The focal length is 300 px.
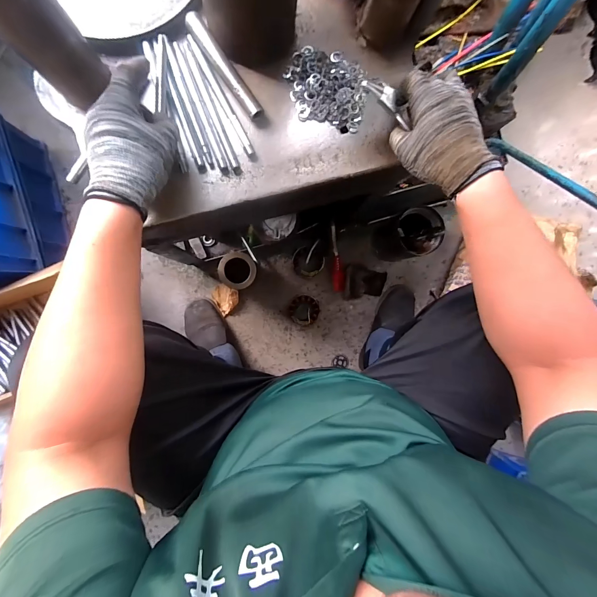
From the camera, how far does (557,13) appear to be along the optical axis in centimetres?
35.2

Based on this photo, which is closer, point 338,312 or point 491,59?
point 491,59

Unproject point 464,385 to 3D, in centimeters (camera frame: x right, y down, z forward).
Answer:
(24.7, 12.9, 44.3)

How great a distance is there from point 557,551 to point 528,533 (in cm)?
1.7

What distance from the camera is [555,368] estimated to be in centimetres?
31.5

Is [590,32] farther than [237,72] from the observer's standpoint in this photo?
Yes

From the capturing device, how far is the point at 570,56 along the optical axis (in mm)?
913

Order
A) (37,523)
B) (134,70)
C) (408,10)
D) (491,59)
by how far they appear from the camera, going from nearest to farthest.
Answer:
1. (37,523)
2. (134,70)
3. (408,10)
4. (491,59)

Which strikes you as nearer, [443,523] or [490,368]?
[443,523]

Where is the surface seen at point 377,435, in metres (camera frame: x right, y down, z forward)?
(0.091, 0.156, 0.339)

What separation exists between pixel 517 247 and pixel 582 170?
973mm

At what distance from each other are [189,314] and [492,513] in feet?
2.355

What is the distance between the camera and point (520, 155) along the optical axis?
44.6 cm

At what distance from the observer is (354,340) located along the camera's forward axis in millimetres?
875

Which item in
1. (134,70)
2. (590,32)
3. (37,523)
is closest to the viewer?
(37,523)

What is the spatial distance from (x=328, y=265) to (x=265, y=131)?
0.484 meters

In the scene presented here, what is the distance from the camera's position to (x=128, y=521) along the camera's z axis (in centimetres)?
25.1

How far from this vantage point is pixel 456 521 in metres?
0.231

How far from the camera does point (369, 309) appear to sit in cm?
87.4

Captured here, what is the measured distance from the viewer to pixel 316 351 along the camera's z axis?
0.864m

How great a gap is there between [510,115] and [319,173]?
40.1 cm

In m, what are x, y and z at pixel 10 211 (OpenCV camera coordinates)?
(-0.583, -0.176, 0.601)

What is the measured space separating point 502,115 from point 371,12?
0.308 meters
